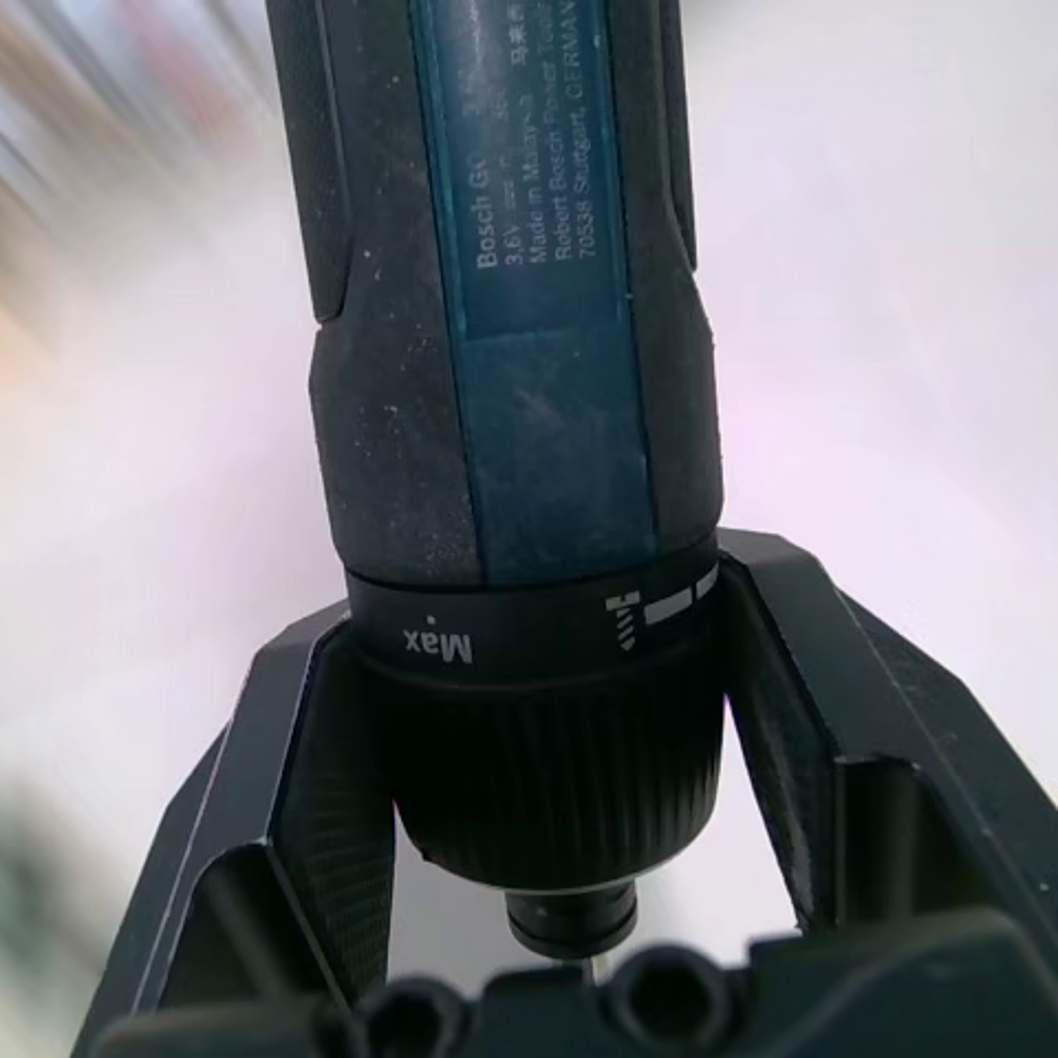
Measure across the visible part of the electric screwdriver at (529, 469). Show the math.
Actual size: about 3.5 cm
Opposite edges: (326, 489), (717, 451)
Size in the image = sqrt((717 - 326)^2 + (489 - 451)^2) = 393 px
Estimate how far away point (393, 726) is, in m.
0.08
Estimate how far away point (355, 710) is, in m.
0.08
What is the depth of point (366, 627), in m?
0.08
